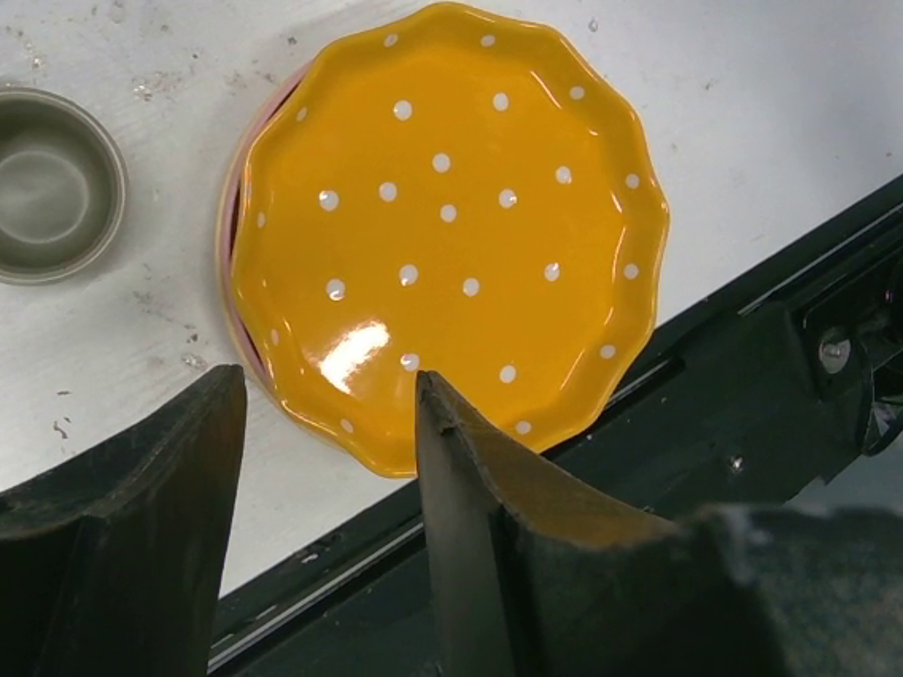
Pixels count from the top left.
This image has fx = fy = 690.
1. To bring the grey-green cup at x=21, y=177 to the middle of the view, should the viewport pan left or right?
Left
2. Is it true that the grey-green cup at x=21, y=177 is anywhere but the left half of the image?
No
